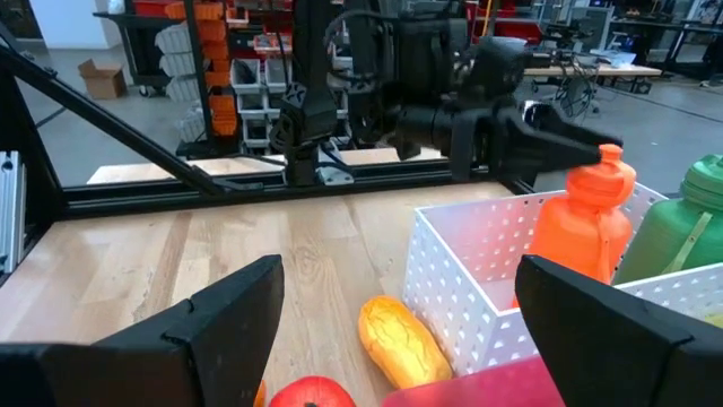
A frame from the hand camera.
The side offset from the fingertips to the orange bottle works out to 173 millimetres right.
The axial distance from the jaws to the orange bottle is 181 millimetres.
